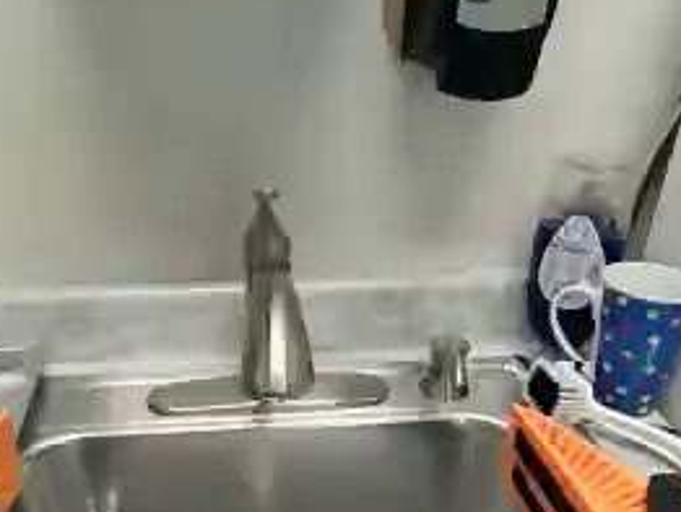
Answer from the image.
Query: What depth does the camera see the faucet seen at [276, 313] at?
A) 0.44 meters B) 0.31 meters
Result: A
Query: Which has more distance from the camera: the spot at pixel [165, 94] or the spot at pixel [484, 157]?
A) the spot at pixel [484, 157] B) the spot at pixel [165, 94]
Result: A
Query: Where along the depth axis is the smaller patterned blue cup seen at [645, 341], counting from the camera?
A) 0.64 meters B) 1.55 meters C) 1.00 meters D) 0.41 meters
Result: A
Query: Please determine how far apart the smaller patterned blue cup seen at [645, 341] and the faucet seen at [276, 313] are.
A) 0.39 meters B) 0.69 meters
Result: A
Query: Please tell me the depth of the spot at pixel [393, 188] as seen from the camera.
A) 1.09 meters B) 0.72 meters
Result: B
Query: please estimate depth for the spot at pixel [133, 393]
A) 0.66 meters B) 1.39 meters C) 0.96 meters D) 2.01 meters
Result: A
